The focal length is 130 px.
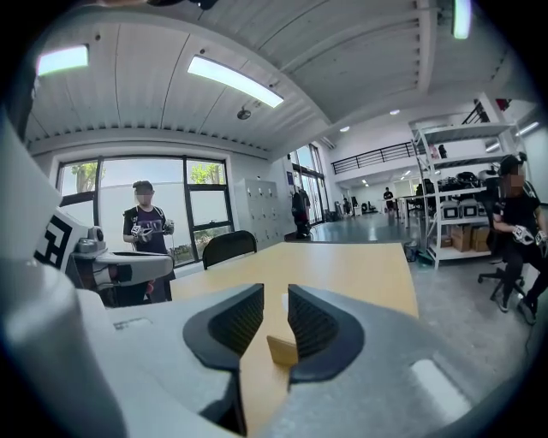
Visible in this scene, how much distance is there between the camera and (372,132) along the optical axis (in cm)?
337.8

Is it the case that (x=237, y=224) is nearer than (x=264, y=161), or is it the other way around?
(x=237, y=224)

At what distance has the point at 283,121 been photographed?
213.7 centimetres

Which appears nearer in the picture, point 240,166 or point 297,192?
point 240,166

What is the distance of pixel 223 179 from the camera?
269.7cm

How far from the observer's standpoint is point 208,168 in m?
2.456

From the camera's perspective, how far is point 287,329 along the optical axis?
263mm

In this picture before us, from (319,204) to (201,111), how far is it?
14.853 ft

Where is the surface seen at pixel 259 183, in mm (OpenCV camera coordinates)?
(-350, -715, 2514)

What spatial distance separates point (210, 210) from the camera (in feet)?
8.110

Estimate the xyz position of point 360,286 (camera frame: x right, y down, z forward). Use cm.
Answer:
(28.9, 23.3, 37.5)

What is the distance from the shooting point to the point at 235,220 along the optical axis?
8.792ft

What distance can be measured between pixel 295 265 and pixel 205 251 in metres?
0.556

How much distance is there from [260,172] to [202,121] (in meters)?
1.744

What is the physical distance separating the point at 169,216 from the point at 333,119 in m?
3.525

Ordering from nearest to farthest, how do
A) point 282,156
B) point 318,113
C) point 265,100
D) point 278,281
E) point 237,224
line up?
point 278,281, point 265,100, point 318,113, point 237,224, point 282,156

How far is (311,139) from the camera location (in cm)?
247.6
